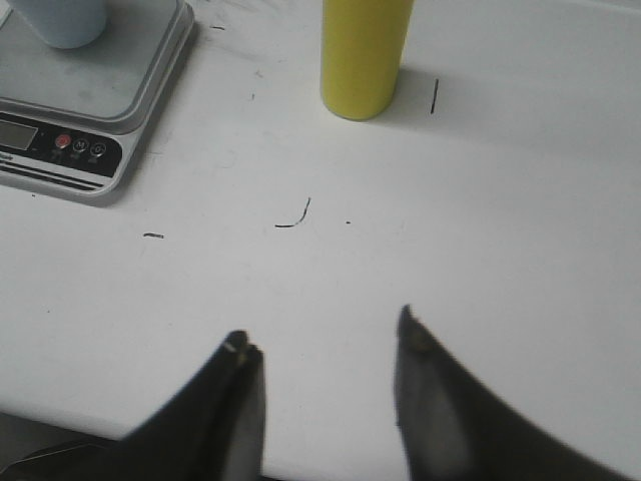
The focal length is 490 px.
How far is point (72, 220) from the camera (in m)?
0.378
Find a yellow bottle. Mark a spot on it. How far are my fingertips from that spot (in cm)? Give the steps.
Where the fingertips would meet: pixel (330, 364), depth ≈ 11.7 cm
Yellow bottle: pixel (364, 30), depth ≈ 32.0 cm
Forward = object depth − fingertip depth = 32.0 − 11.7 = 20.3 cm
Right of the fingertips ≈ 2.7 cm
Down from the fingertips ≈ -16.0 cm
Distance = √(forward² + right² + down²) = √(20.3² + 2.7² + (-16.0)²) = 26.0 cm
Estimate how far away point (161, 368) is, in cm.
33.3
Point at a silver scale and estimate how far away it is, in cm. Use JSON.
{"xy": [76, 107], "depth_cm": 37.8}
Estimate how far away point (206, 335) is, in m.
0.343
